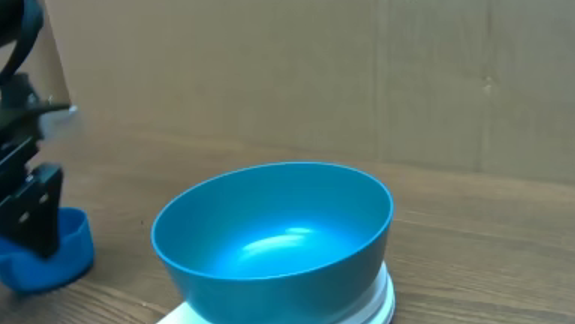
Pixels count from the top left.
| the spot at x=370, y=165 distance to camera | 676 millimeters |
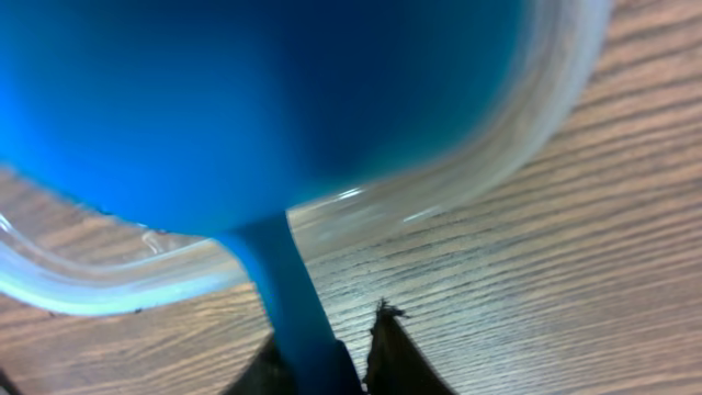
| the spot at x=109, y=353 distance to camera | 196 millimeters |
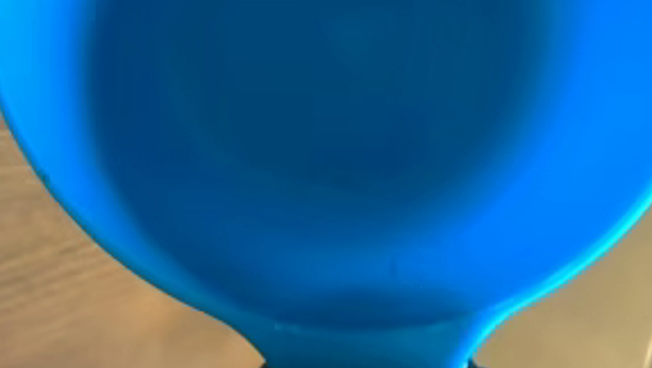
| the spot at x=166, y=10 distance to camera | 112 millimeters |
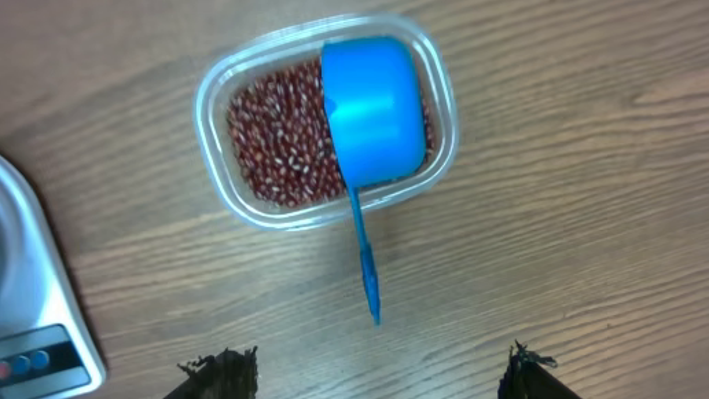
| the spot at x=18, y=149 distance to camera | 349 millimeters |
